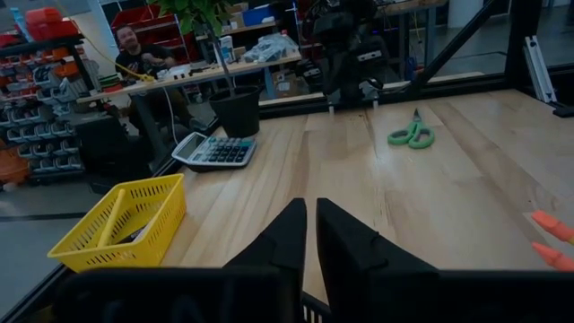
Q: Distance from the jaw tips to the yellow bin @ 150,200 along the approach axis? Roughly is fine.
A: 12 inches.
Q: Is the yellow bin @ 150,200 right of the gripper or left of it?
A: Left.
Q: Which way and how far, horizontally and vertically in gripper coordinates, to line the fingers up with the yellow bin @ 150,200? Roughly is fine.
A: Left by 9 inches, down by 6 inches.
